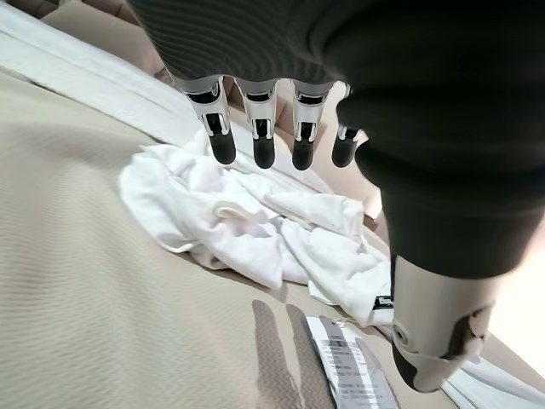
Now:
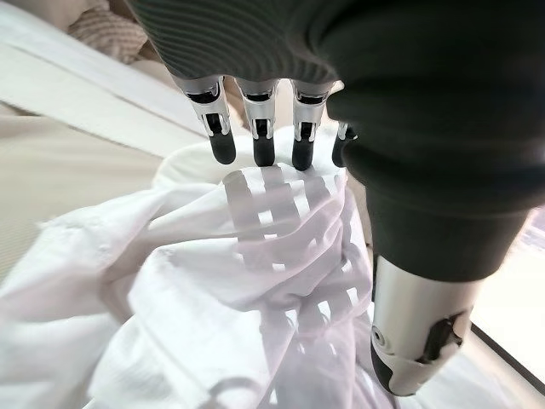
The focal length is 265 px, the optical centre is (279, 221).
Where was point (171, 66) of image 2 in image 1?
on the gripper
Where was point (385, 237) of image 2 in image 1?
on the gripper
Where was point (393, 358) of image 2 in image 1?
on the gripper
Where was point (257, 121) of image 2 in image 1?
on the gripper
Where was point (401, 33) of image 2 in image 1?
on the gripper
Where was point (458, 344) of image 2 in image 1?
on the gripper
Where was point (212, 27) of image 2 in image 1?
on the gripper
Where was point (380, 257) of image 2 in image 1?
on the gripper
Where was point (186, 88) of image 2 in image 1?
on the gripper
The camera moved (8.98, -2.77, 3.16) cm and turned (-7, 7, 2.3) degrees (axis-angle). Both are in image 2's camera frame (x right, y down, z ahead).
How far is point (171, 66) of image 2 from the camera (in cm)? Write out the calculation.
Same point in image 1: it moves with the camera, so can't triangulate
Depth ≈ 8.6 cm
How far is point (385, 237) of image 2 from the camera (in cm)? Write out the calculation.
Same point in image 1: it moves with the camera, so can't triangulate
Depth ≈ 6.2 cm
